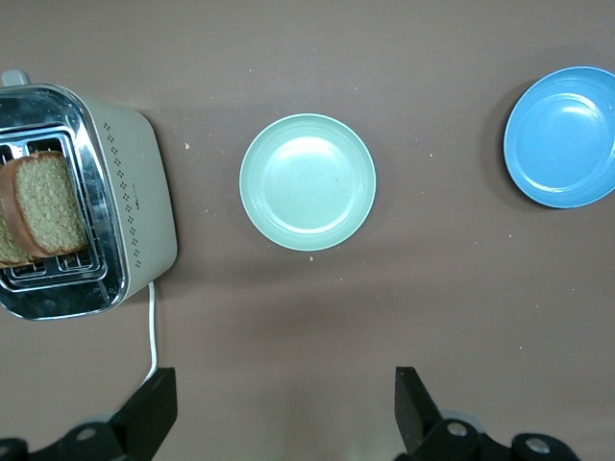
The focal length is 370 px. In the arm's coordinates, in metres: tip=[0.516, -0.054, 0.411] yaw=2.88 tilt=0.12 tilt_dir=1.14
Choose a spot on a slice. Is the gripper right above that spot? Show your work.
Slice: at (43, 220)
Spot straight below the gripper: (309, 220)
Gap right in the picture ≈ -0.260 m
Gap up in the picture ≈ 0.039 m
Picture right, in the arm's axes = (cos(yaw), sin(yaw)) = (cos(2.88), sin(2.88)) = (-0.966, 0.259)
Picture up, in the arm's axes = (-sin(yaw), cos(yaw)) = (-0.259, -0.966)
Move = gap right · picture right + gap up · picture up = -0.260 · (-0.966, 0.259) + 0.039 · (-0.259, -0.966) = (0.241, -0.105) m
Target = tip + move = (0.516, -0.054) + (0.241, -0.105) = (0.757, -0.159) m
Distance to move = √(0.241² + (-0.105)²) = 0.263 m
Lined up (within 0.02 m)? 0.263 ≥ 0.02, so no
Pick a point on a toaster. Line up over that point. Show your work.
Toaster: at (106, 139)
Spot straight below the gripper: (309, 220)
Gap right in the picture ≈ -0.216 m
Gap up in the picture ≈ 0.118 m
Picture right, in the arm's axes = (cos(yaw), sin(yaw)) = (cos(2.88), sin(2.88)) = (-0.966, 0.259)
Picture up, in the arm's axes = (-sin(yaw), cos(yaw)) = (-0.259, -0.966)
Move = gap right · picture right + gap up · picture up = -0.216 · (-0.966, 0.259) + 0.118 · (-0.259, -0.966) = (0.178, -0.170) m
Target = tip + move = (0.516, -0.054) + (0.178, -0.170) = (0.694, -0.224) m
Distance to move = √(0.178² + (-0.170)²) = 0.246 m
Lined up before moving (within 0.02 m)? 0.246 ≥ 0.02, so no
